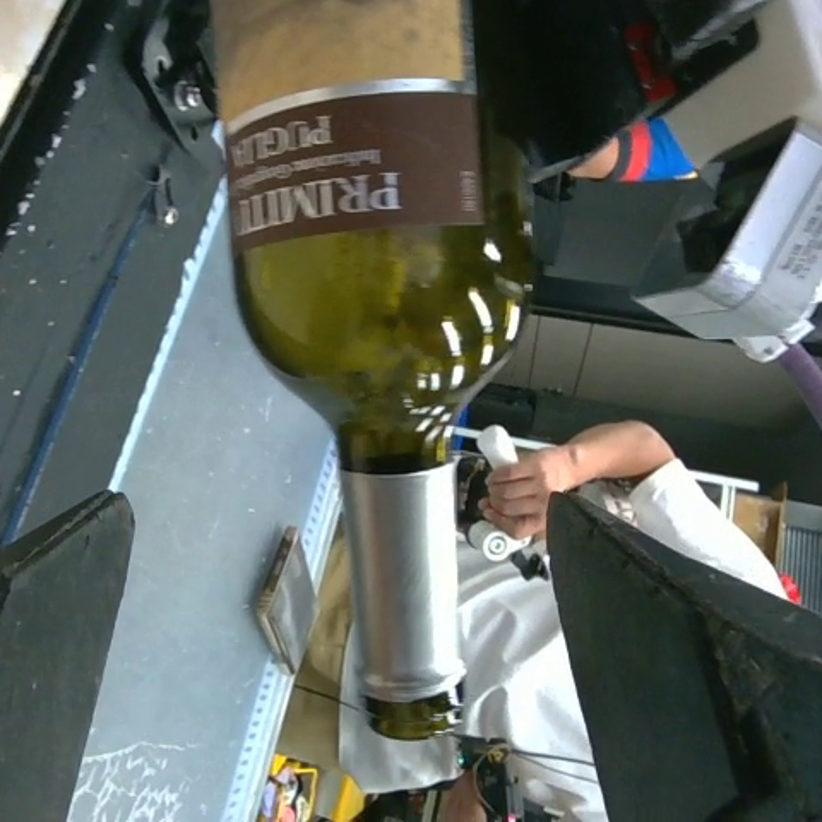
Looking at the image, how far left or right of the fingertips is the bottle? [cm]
right: 0.8
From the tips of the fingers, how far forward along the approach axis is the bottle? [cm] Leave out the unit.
4.9
